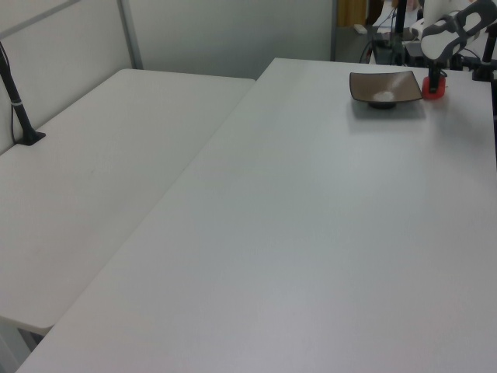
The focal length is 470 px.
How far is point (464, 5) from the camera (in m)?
1.225
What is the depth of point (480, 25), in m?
1.089
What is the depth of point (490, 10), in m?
1.049
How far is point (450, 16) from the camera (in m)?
1.232
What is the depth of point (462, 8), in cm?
122.4
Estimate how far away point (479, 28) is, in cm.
109.7
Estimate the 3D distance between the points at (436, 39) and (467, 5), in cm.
12.9
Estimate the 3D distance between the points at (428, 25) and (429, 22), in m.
0.013
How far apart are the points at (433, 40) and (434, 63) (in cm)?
22.2
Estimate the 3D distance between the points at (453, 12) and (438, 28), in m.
0.082
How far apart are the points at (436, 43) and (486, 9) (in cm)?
16.5
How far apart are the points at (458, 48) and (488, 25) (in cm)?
14.0
